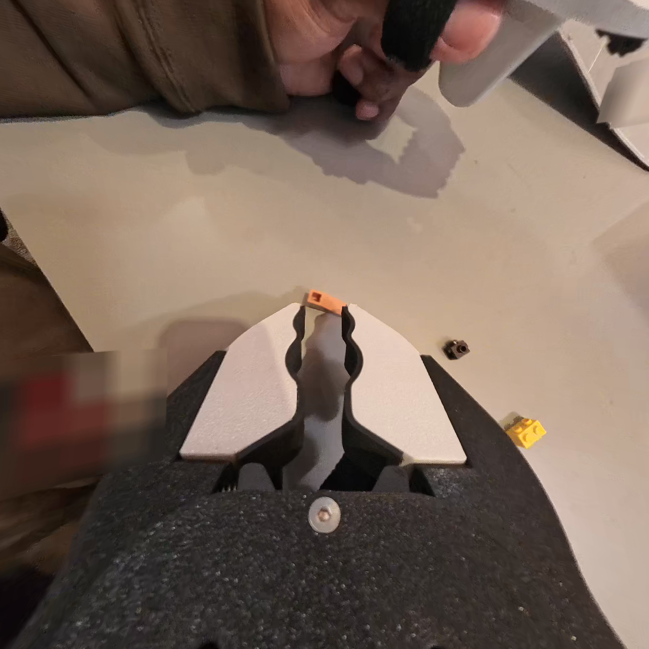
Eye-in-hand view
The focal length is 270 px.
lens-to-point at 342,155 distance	0.185 m
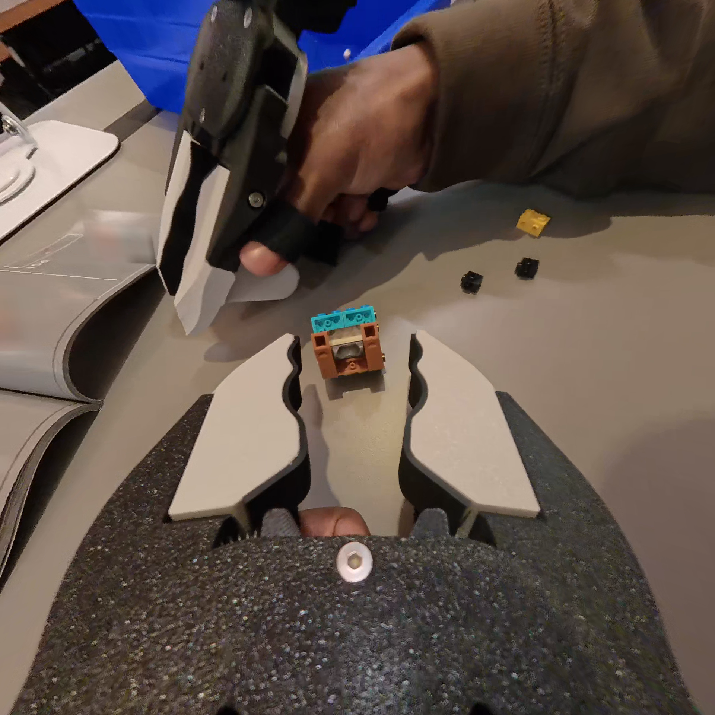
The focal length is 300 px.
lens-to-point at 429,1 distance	0.265 m
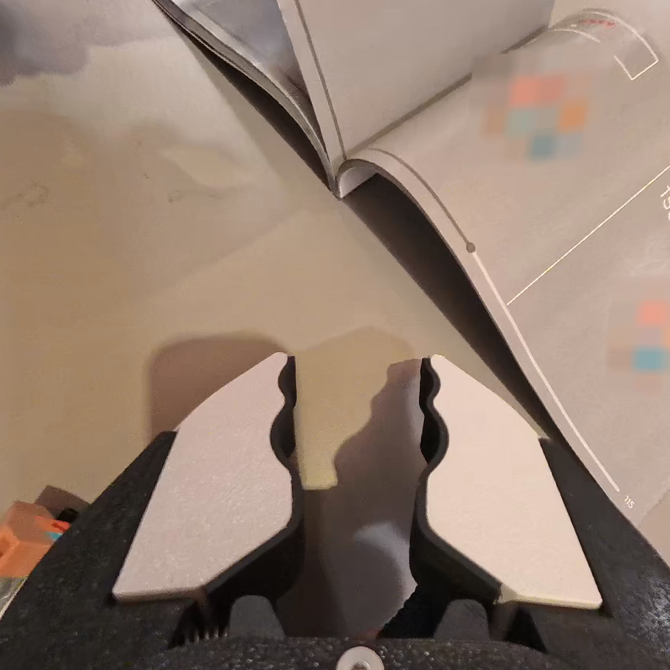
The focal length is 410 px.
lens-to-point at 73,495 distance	0.130 m
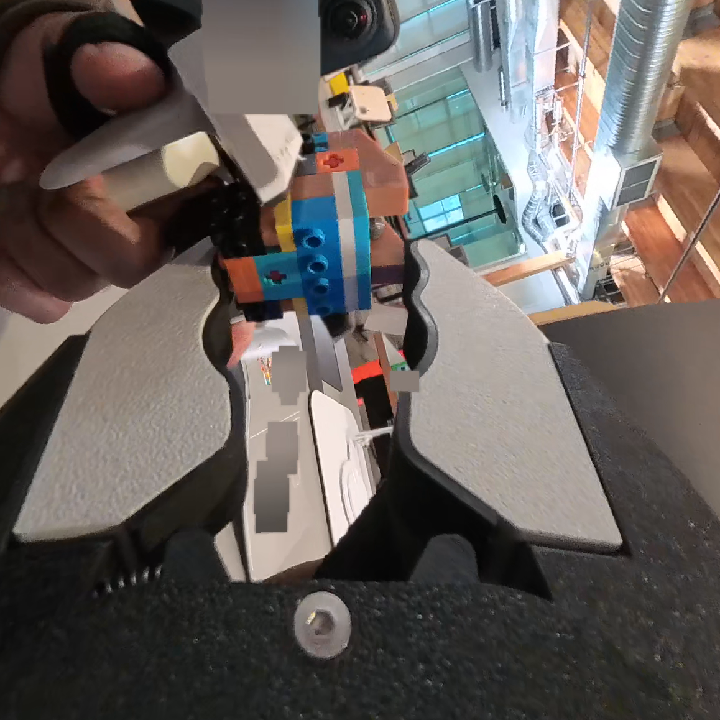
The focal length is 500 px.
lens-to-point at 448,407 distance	0.083 m
